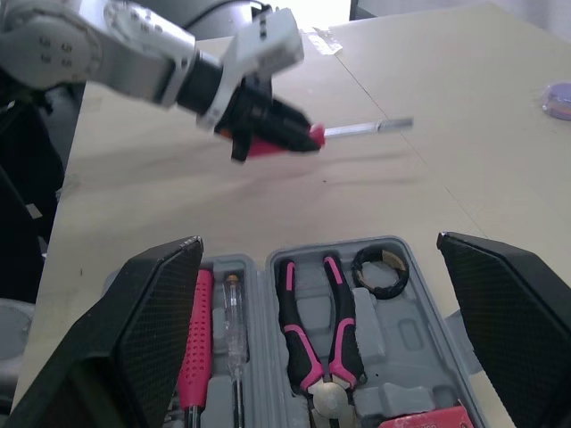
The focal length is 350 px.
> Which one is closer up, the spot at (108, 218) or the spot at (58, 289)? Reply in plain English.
Should be the spot at (58, 289).
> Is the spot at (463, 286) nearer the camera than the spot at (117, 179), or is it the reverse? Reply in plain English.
Closer: the spot at (463, 286)
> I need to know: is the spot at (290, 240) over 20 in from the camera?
No
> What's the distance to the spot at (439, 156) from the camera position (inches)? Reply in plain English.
Maybe 15.7 in.
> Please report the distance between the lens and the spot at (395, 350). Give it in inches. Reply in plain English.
That's 9.5 in.
